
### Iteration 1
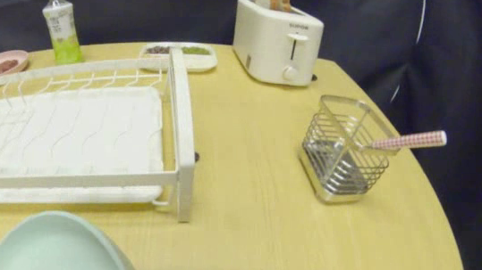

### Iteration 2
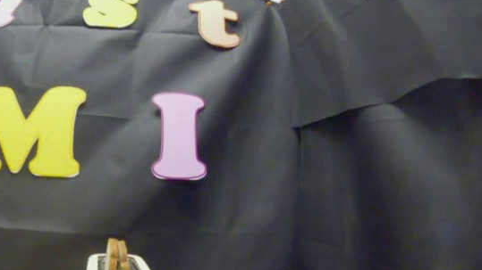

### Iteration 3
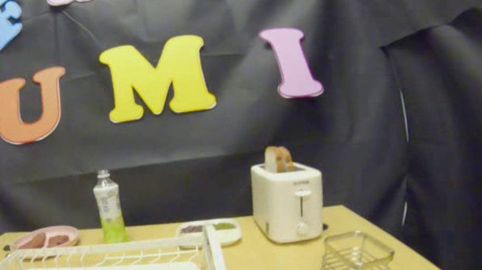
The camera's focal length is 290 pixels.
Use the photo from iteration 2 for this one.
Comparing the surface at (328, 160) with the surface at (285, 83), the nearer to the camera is the surface at (328, 160).
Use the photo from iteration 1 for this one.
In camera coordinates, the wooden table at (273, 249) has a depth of 265 mm.
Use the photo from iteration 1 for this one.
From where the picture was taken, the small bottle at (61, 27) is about 459 mm away.
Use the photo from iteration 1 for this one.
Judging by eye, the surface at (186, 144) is 225 mm from the camera.
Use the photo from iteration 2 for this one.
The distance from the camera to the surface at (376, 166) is 662 mm.
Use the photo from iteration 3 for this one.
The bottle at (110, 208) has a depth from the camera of 600 mm.
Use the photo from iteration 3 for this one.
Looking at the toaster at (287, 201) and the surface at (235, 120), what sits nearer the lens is the toaster at (287, 201).
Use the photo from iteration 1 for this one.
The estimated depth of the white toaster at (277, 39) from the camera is 489 mm.
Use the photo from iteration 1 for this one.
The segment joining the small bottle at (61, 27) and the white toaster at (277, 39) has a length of 404 mm.
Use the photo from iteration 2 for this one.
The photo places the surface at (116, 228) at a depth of 694 mm.
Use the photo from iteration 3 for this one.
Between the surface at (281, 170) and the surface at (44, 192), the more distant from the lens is the surface at (44, 192).
